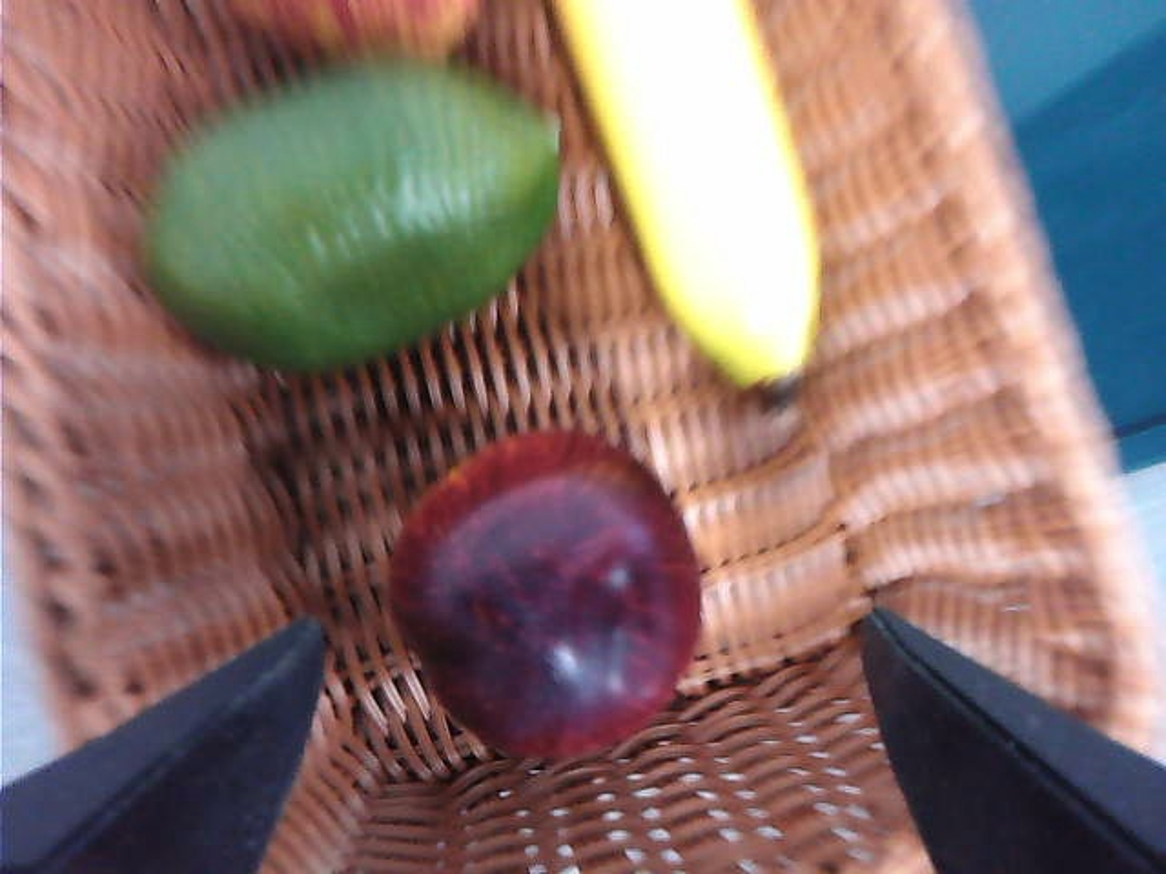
<question>Camera-to-green fruit range? Write numbers in words.</question>
<answer>One hundred fifty-six millimetres</answer>
<question>What is the longest measurement of the green fruit? Write numbers in words.</question>
<answer>Eighty-eight millimetres</answer>
<question>The green fruit near (350, 208) is how far from the banana near (702, 182)? Write numbers in words.</question>
<answer>Seventy-four millimetres</answer>
